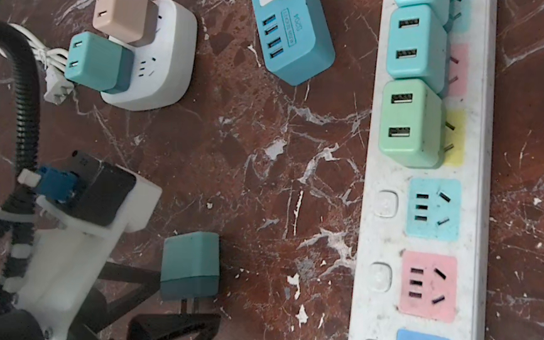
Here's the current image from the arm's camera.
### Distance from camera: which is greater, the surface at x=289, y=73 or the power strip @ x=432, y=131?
the surface at x=289, y=73

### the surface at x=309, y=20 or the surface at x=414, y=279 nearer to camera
the surface at x=414, y=279

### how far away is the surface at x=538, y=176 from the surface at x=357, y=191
roughly 12.9 cm

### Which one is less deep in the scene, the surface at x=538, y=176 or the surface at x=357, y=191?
the surface at x=538, y=176

